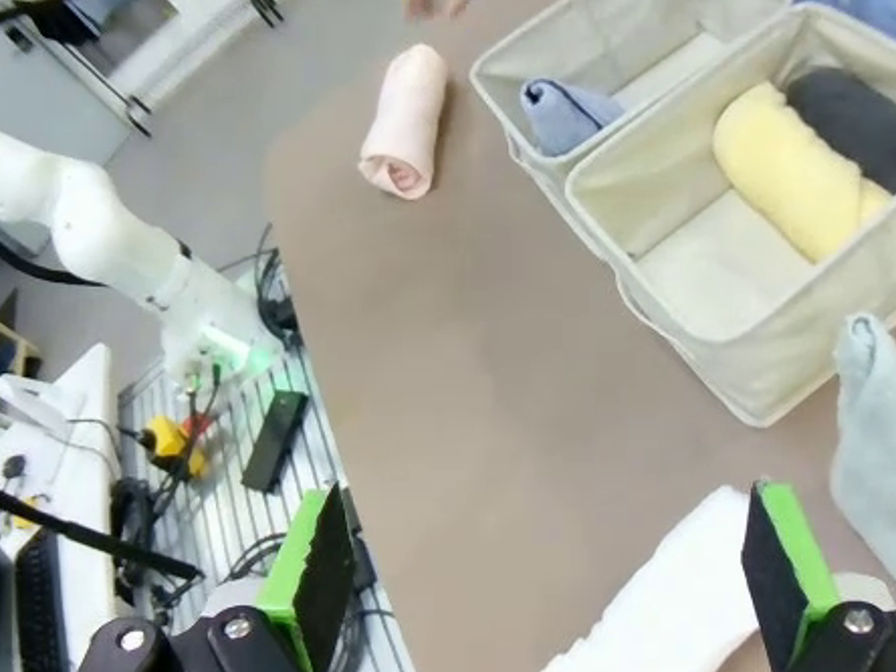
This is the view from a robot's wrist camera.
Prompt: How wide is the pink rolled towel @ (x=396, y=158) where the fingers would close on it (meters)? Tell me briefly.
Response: Best guess: 0.076 m.

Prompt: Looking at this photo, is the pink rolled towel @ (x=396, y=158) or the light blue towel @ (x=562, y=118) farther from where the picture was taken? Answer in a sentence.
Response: The farther one is the pink rolled towel.

